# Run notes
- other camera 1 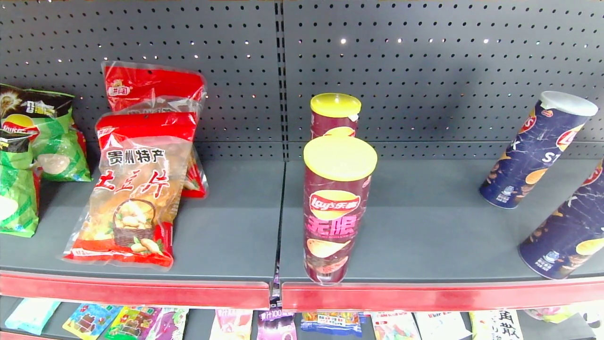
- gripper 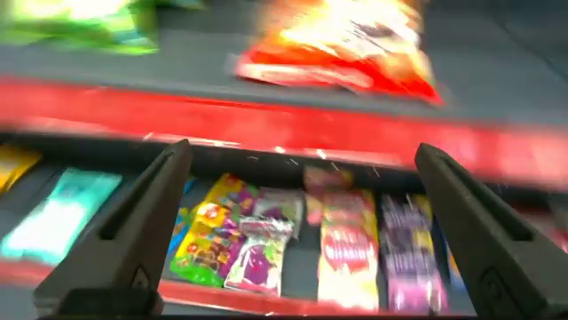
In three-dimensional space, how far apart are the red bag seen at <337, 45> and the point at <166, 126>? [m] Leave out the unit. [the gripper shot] 0.164
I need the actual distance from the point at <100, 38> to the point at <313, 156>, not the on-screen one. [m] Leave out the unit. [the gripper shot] 0.250
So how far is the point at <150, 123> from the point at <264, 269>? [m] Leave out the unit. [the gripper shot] 0.374
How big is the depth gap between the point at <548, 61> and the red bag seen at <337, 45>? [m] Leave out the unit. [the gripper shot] 0.094
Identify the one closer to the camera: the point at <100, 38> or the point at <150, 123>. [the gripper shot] point at <150, 123>
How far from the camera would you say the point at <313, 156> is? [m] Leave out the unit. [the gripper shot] 0.250
